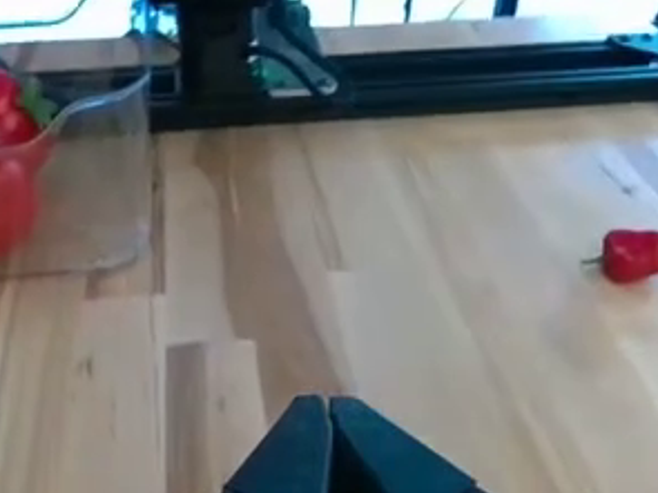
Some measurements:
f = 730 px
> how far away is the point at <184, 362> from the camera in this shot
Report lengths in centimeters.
34.3
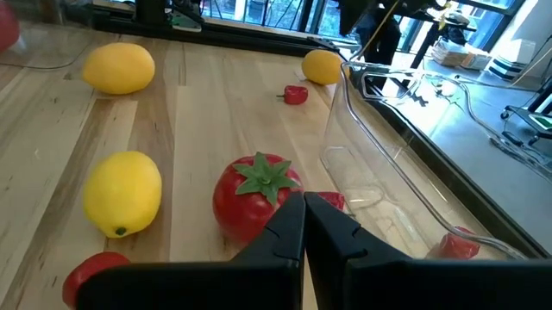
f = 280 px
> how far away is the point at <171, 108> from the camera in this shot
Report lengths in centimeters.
34.5
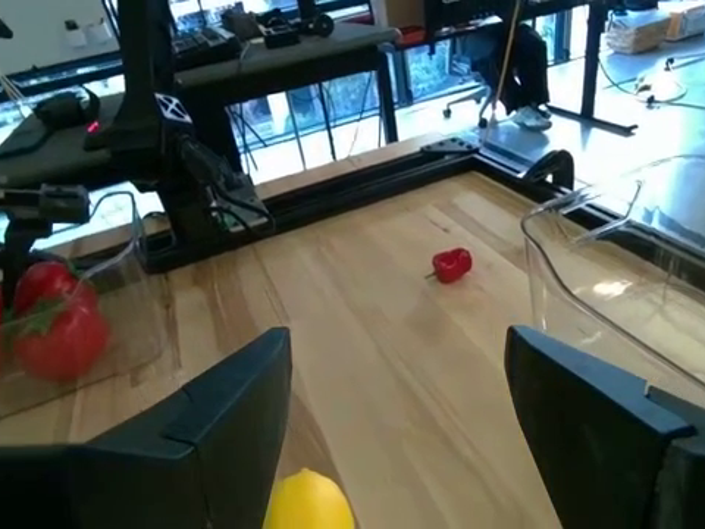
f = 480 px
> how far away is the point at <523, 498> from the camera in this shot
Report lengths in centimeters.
26.3
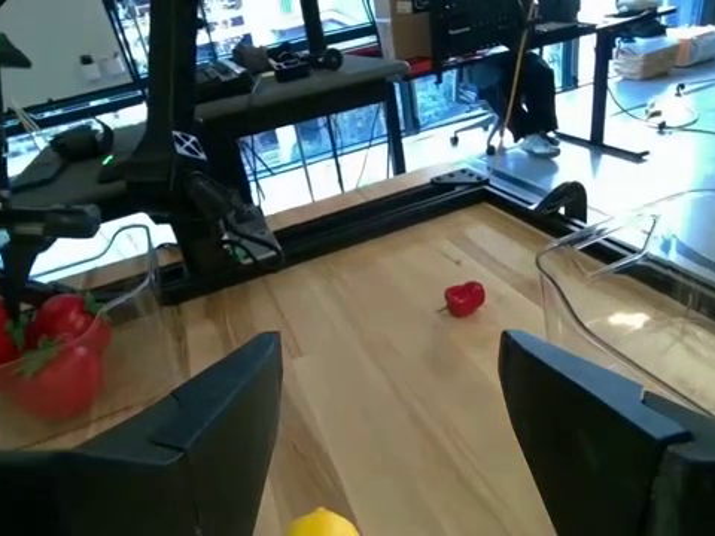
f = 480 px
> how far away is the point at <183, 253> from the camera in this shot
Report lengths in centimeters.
56.4
